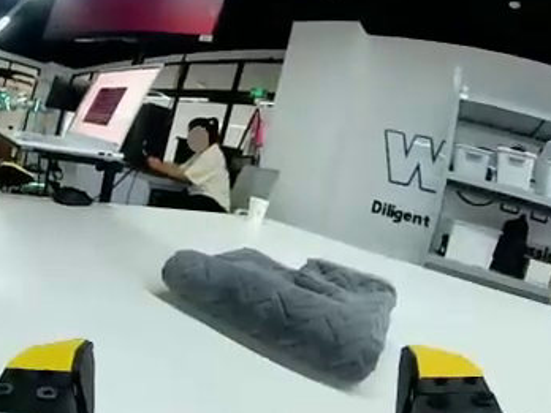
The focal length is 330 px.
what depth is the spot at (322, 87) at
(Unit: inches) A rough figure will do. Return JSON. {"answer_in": 117}
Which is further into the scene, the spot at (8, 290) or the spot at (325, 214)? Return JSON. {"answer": "spot at (325, 214)"}
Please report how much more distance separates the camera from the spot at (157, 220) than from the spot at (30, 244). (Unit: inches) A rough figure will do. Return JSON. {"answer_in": 16}
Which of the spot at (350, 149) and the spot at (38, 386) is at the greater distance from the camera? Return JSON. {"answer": "spot at (350, 149)"}
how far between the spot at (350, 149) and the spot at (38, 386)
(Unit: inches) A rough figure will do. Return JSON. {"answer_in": 116}
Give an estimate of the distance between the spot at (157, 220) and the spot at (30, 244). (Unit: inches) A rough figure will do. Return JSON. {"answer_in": 16}
